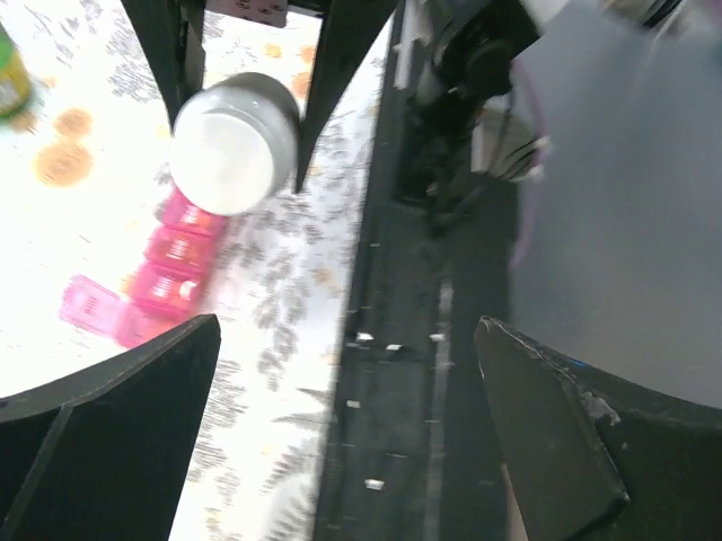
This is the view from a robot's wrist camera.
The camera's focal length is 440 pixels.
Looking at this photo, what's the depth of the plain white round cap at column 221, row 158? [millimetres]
Roughly 162 millimetres from the viewpoint.

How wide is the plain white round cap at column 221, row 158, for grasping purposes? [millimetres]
My estimate is 38 millimetres.

